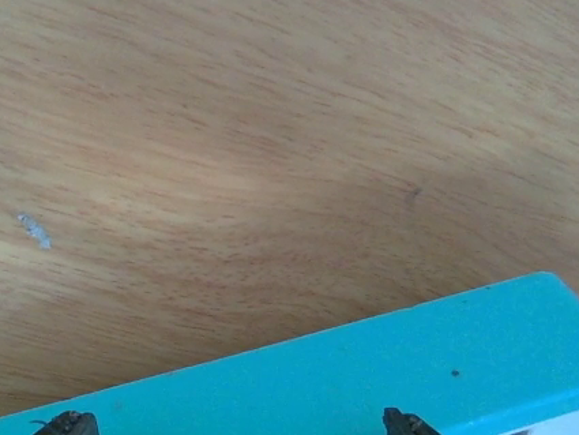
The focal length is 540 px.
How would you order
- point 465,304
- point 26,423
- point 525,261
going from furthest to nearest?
point 525,261 > point 465,304 > point 26,423

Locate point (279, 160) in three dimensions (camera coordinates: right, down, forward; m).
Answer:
(-0.003, -0.013, 0.128)

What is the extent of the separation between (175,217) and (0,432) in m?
0.060

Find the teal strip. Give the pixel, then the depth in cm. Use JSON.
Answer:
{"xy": [349, 386], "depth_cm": 11.0}

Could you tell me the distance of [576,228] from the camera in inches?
6.02

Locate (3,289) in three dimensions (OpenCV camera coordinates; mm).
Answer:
(-66, 17, 117)

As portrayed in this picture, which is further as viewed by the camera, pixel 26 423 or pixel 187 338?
pixel 187 338

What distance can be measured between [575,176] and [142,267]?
11.5 cm

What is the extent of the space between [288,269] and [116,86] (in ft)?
0.193

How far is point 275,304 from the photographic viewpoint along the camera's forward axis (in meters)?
0.135

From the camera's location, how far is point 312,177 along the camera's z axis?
0.131 m

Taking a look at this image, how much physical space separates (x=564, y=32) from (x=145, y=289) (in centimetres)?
12.0

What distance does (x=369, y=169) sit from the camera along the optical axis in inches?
5.28

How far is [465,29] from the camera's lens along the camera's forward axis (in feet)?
0.437

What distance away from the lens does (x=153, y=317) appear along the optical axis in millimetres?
127

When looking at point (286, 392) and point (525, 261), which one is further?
point (525, 261)

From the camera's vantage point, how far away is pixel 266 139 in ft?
0.413

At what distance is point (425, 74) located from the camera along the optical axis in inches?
5.23
